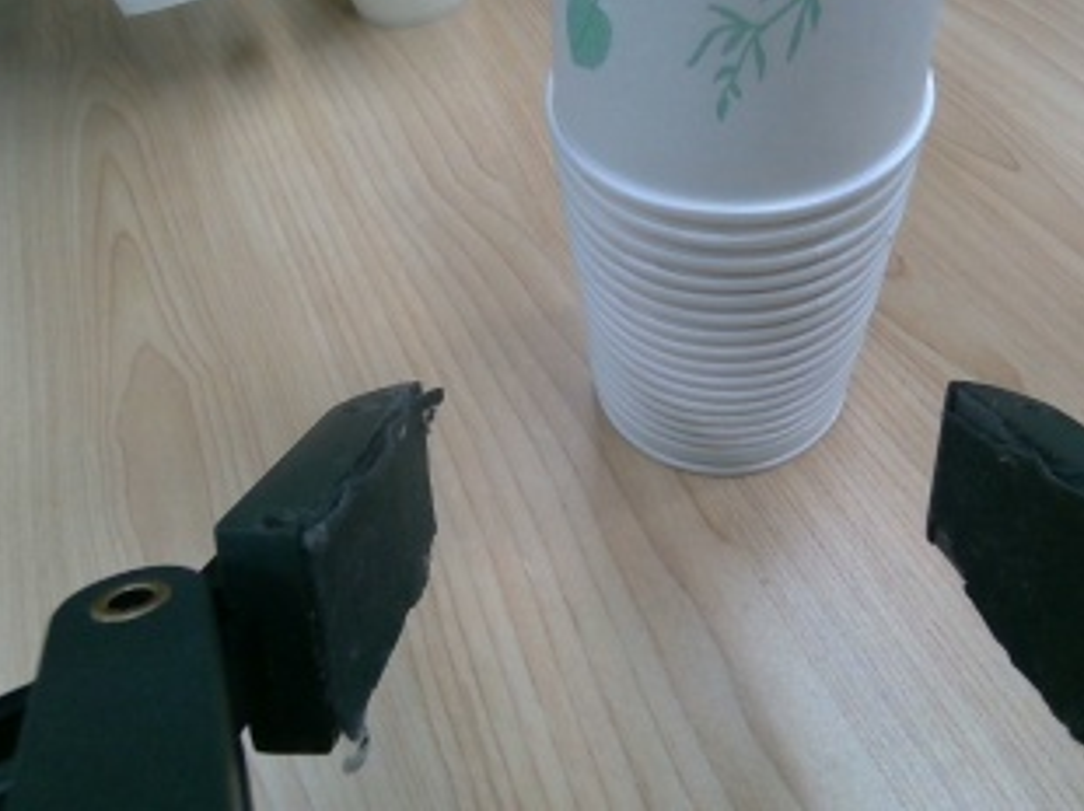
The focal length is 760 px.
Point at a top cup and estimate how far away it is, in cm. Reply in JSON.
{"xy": [739, 85], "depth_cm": 10.9}
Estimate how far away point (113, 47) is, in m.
0.341
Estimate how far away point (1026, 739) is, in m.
0.163
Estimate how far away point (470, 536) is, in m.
0.199
